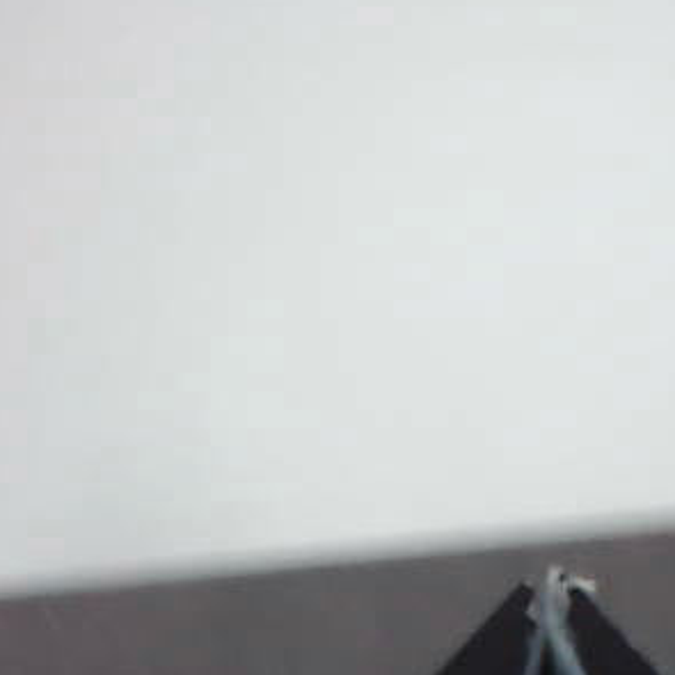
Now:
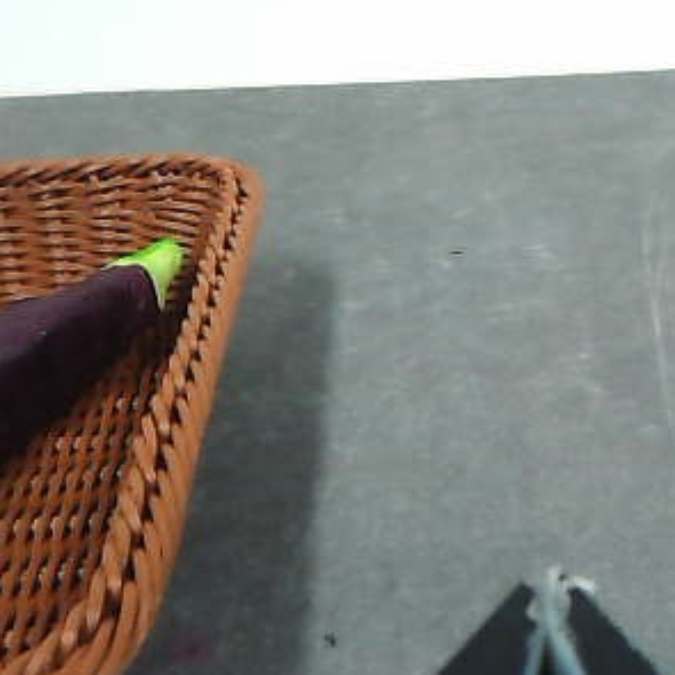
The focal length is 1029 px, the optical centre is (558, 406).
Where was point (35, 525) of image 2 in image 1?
out of view
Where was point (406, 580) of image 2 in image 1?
out of view
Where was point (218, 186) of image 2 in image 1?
out of view
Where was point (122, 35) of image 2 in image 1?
[337, 521]
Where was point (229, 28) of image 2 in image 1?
[427, 510]
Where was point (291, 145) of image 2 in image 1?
hidden
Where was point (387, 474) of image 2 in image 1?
out of view
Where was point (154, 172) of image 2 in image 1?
out of view
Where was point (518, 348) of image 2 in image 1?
out of view
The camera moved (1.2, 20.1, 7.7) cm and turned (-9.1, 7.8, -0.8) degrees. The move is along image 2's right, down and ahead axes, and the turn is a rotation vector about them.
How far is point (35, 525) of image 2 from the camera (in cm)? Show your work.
In image 1: out of view, so can't triangulate
Depth: about 30.6 cm
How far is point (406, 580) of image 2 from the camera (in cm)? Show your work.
In image 1: out of view, so can't triangulate
Depth: about 30.3 cm
